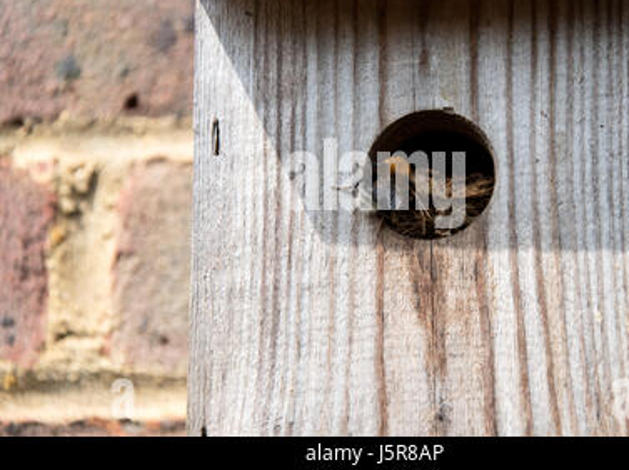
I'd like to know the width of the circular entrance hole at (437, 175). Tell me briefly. The physical width of the circular entrance hole at (437, 175) comes out to 3.3 centimetres.
